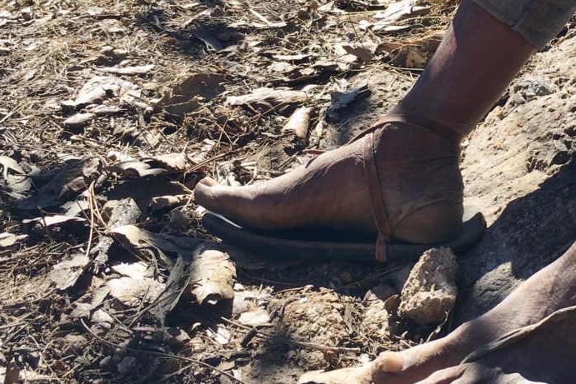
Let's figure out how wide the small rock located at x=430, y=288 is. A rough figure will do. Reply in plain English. The width across the small rock located at x=430, y=288 works out to 4 cm.
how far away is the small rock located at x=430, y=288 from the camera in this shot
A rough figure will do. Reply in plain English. The scene depth at the small rock located at x=430, y=288 is 91 cm.
